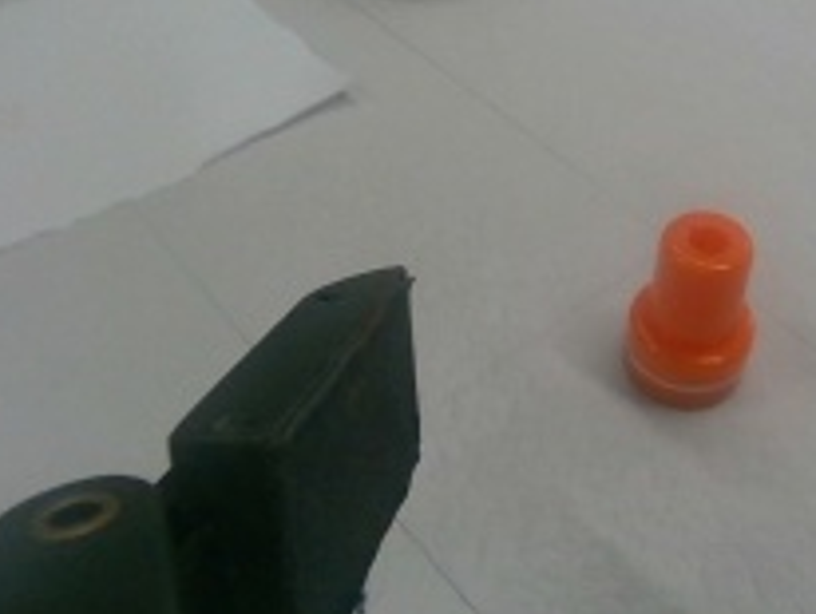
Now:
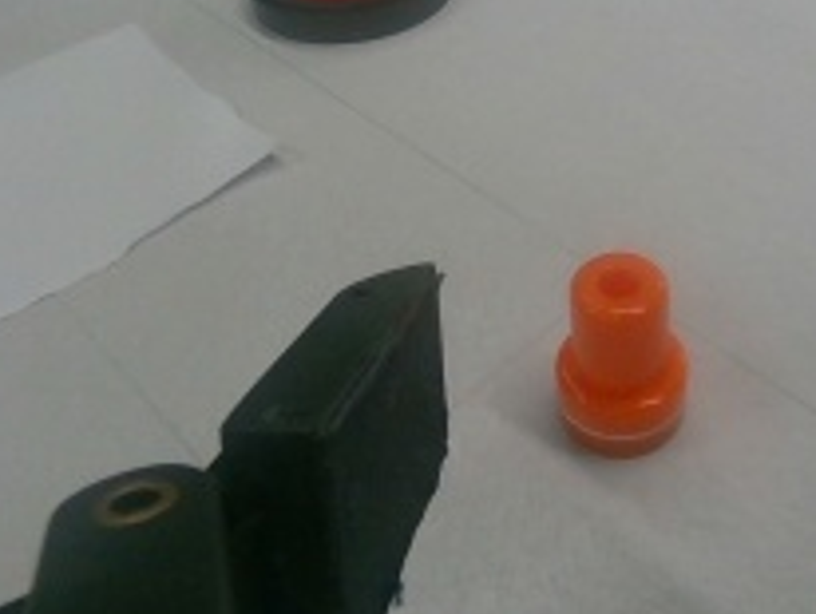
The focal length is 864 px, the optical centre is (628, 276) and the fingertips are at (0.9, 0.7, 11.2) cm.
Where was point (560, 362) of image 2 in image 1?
[634, 312]
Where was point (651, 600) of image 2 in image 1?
[709, 541]
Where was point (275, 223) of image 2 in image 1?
[345, 157]
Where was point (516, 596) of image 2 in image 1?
[581, 525]
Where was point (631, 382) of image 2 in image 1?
[705, 336]
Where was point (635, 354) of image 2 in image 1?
[713, 310]
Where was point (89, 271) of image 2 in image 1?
[162, 183]
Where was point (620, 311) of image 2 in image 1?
[707, 265]
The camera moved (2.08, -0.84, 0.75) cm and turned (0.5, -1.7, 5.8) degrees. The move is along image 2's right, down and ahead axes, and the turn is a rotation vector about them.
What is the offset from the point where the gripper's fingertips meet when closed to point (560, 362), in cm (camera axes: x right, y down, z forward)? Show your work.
In image 1: (634, 312)
Lens distortion: small
Corrected for the turn = (634, 312) rotated by (-0.5, 1.7, -5.8) degrees = (664, 317)
Parallax in x = 664 − 560 = 104 px
Pixels from centre = 664 − 628 = 36 px
Depth = (focal length × move right − pixels from centre × move ahead) ÷ parallax = (864 × 2.08 − 36 × 0.75) ÷ 104 = (1797.12 − 27) ÷ 104 = 1770.12 ÷ 104 = 17.0 cm
Right of the camera = (x − centre x) × depth ÷ focal length = (560 − 628) × 17.0 ÷ 864 = -1.3 cm
Down from the camera = (y − centre y) × depth ÷ focal length = (362 − 276) × 17.0 ÷ 864 = 1.7 cm
Offset = (right, down, depth) − fingertips = (-1.3, 1.7, 17.0) − (0.9, 0.7, 11.2) = (-2.2, 1.0, 5.8) cm
Between the fingers? no
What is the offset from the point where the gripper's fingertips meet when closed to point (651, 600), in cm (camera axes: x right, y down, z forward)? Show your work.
In image 1: (709, 541)
Lens distortion: small
Corrected for the turn = (709, 541) rotated by (-0.5, 1.7, -5.8) degrees = (762, 539)
Parallax in x = 762 − 651 = 111 px
Pixels from centre = 762 − 628 = 134 px
Depth = (focal length × move right − pixels from centre × move ahead) ÷ parallax = (864 × 2.08 − 134 × 0.75) ÷ 111 = (1797.12 − 100.5) ÷ 111 = 1696.62 ÷ 111 = 15.3 cm
Right of the camera = (x − centre x) × depth ÷ focal length = (651 − 628) × 15.3 ÷ 864 = 0.4 cm
Down from the camera = (y − centre y) × depth ÷ focal length = (600 − 276) × 15.3 ÷ 864 = 5.7 cm
Offset = (right, down, depth) − fingertips = (0.4, 5.7, 15.3) − (0.9, 0.7, 11.2) = (-0.5, 5.0, 4.1) cm
Between the fingers? no
